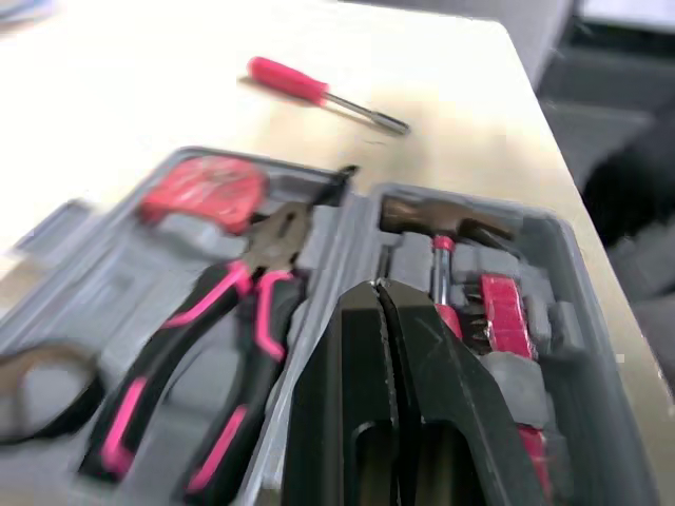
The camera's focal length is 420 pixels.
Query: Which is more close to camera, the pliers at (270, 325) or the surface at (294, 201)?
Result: Of the pliers at (270, 325) and the surface at (294, 201), the one in front from the camera's view is the pliers at (270, 325).
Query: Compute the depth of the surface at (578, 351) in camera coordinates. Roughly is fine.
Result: Measured from the camera, the surface at (578, 351) is 0.17 m away.
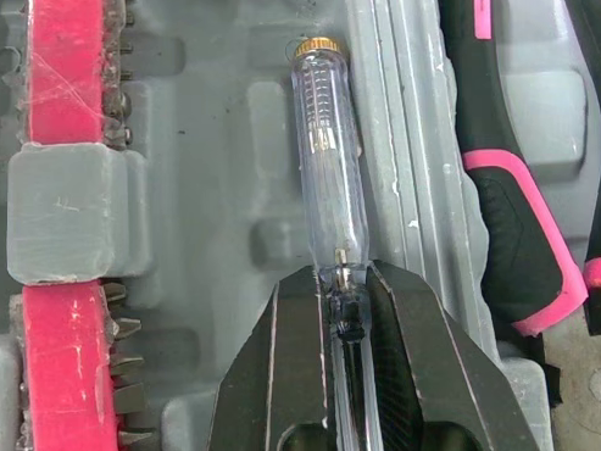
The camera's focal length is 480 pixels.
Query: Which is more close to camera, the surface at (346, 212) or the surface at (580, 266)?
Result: Of the surface at (346, 212) and the surface at (580, 266), the one in front from the camera's view is the surface at (346, 212).
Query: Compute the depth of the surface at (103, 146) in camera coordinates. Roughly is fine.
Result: Measured from the camera, the surface at (103, 146) is 0.10 m away.
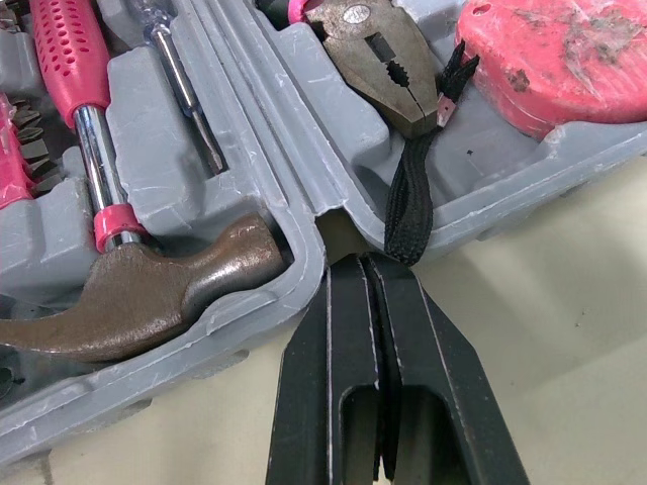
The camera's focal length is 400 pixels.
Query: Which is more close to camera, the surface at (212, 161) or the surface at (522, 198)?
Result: Of the surface at (212, 161) and the surface at (522, 198), the one in front from the camera's view is the surface at (522, 198).
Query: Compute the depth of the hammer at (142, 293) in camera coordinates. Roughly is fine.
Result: Measured from the camera, the hammer at (142, 293) is 0.09 m away.
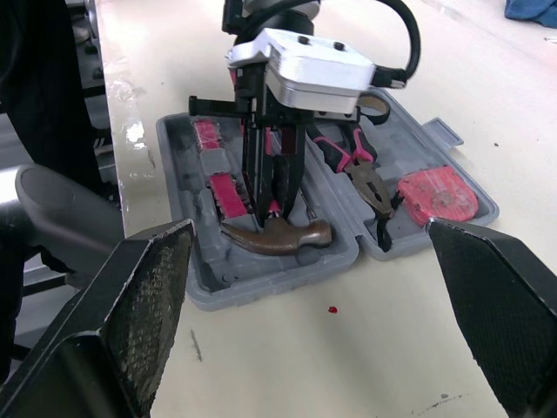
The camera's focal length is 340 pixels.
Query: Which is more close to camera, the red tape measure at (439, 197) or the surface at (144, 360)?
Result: Of the red tape measure at (439, 197) and the surface at (144, 360), the one in front from the camera's view is the surface at (144, 360).
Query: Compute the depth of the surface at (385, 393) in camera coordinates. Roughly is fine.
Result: Measured from the camera, the surface at (385, 393) is 0.20 m away.
